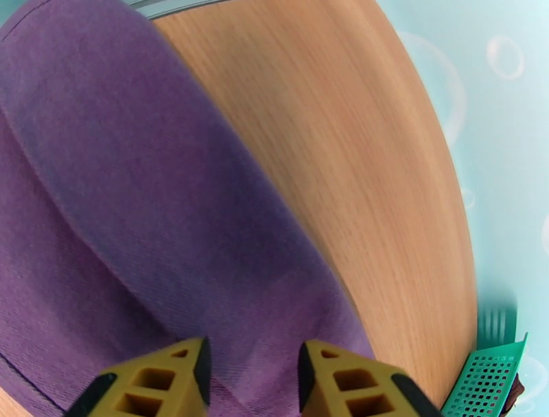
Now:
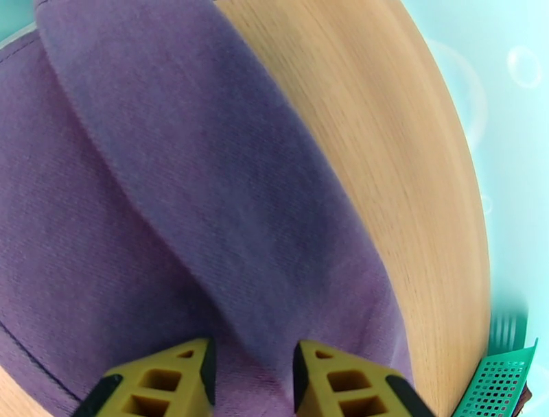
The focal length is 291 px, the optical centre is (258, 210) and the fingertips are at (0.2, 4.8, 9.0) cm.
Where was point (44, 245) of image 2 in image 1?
[10, 268]
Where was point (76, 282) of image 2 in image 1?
[38, 300]
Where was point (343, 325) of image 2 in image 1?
[292, 334]
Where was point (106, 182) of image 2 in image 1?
[54, 212]
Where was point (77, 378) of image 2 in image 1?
[47, 381]
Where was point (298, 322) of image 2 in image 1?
[243, 332]
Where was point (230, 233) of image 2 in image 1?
[165, 253]
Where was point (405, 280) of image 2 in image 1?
[368, 285]
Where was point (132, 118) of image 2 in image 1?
[71, 152]
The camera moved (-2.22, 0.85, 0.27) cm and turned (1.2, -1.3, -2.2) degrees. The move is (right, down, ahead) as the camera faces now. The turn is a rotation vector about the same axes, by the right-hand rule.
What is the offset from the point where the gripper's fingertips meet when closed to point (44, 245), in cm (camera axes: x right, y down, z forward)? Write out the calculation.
Same point in image 1: (10, 268)
Lens distortion: too large to triangulate
Depth by eye ≈ 7.2 cm
Right of the camera ≈ -6.8 cm
Down from the camera ≈ 1.1 cm
Offset = (right, down, depth) - fingertips = (-6.8, 1.1, 7.2) - (0.2, 4.8, 9.0) = (-7.0, -3.7, -1.8) cm
Between the fingers? no
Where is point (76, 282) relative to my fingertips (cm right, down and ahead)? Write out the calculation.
Same point in image 1: (38, 300)
Lens distortion: too large to triangulate
Depth by eye ≈ 7.7 cm
Right of the camera ≈ -5.8 cm
Down from the camera ≈ 2.3 cm
Offset = (right, down, depth) - fingertips = (-5.8, 2.3, 7.7) - (0.2, 4.8, 9.0) = (-6.0, -2.5, -1.3) cm
Between the fingers? no
